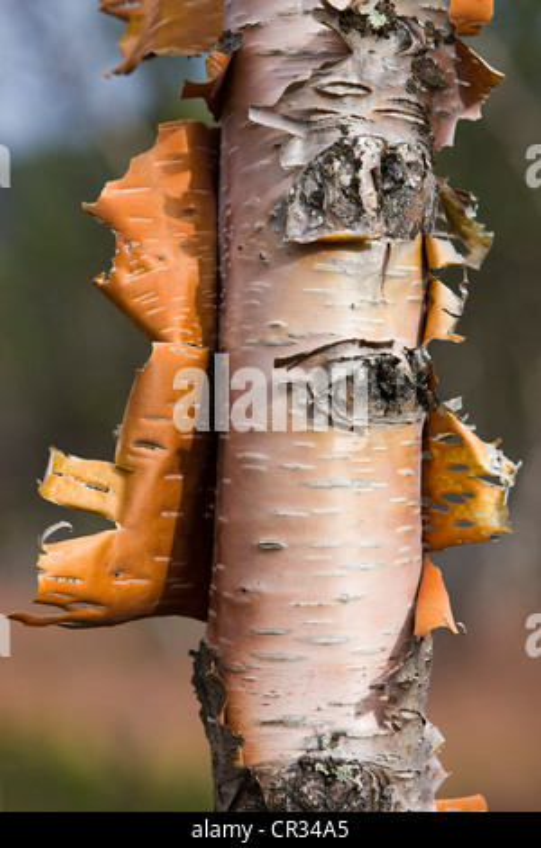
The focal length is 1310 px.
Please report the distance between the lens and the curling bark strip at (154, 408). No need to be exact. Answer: The distance from the camera to the curling bark strip at (154, 408) is 54 centimetres.
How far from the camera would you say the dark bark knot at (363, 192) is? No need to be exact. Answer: The depth at the dark bark knot at (363, 192) is 50 centimetres.
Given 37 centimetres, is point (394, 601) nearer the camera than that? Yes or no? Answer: no
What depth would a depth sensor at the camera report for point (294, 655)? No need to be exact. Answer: As far as I can tell, point (294, 655) is 49 centimetres from the camera.
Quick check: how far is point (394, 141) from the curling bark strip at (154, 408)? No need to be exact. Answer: The distance separating point (394, 141) and the curling bark strip at (154, 408) is roughly 14 centimetres.
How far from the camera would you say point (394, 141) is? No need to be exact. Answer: In this image, the depth of point (394, 141) is roughly 50 centimetres.
